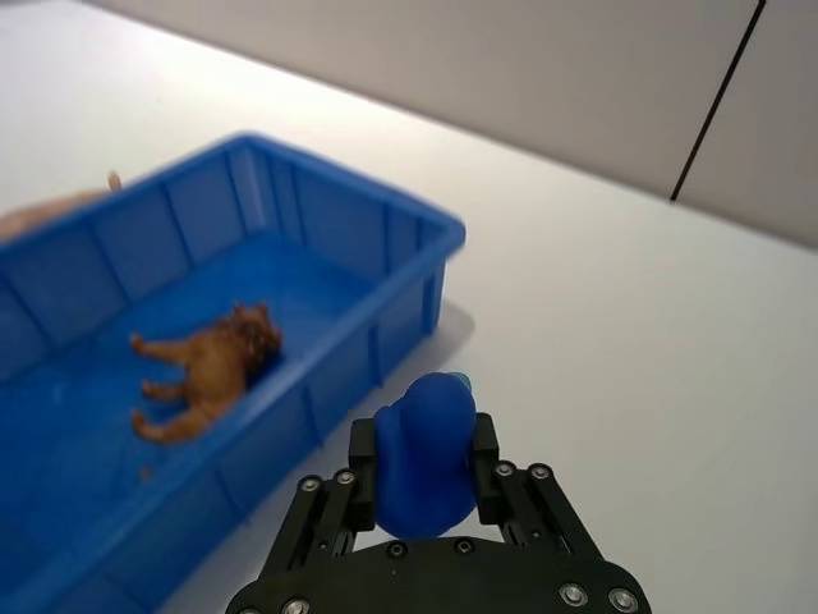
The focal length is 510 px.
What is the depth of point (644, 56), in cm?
38.6
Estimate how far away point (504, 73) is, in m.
0.461
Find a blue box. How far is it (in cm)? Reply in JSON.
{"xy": [253, 220], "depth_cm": 36.8}
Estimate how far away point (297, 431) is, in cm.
22.7
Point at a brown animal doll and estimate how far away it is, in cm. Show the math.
Position in the image: (225, 352)
Edges: (142, 393), (279, 351)
Apparent size = sqrt((279 - 142)^2 + (393 - 351)^2) = 143 px
Real size ≈ 7.2 cm
Distance = focal length * real size / apparent size = 510 * 7.2 / 143 = 25.7 cm
